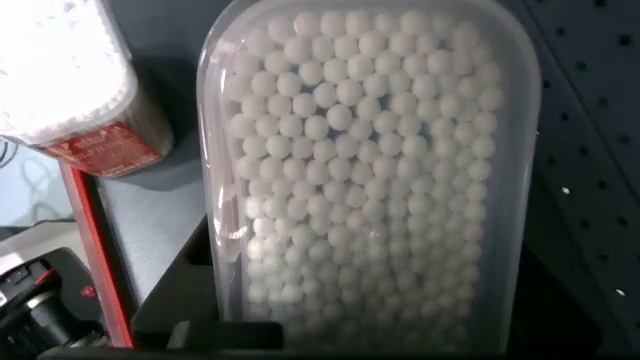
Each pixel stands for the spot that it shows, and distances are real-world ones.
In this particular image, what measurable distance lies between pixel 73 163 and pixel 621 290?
34.1cm

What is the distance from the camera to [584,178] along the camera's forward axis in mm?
215

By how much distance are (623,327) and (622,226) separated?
73mm

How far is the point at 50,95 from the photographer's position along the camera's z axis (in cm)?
13.8

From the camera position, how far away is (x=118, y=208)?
206 millimetres

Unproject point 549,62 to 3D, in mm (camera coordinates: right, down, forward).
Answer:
(155, -77, 218)

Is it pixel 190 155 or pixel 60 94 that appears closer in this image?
pixel 60 94

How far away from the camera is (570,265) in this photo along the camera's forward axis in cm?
23.3

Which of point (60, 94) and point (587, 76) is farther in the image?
point (587, 76)

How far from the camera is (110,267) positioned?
0.653 ft

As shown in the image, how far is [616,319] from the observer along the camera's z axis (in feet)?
0.741

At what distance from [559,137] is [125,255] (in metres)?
0.287

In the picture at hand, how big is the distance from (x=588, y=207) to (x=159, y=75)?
305 millimetres

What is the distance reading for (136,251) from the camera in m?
0.201

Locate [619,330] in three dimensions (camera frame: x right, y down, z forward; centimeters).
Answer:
(20.7, 10.1, 22.6)

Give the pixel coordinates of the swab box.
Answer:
(370,180)

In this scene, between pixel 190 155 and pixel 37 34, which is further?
pixel 190 155

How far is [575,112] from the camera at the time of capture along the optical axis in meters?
0.211
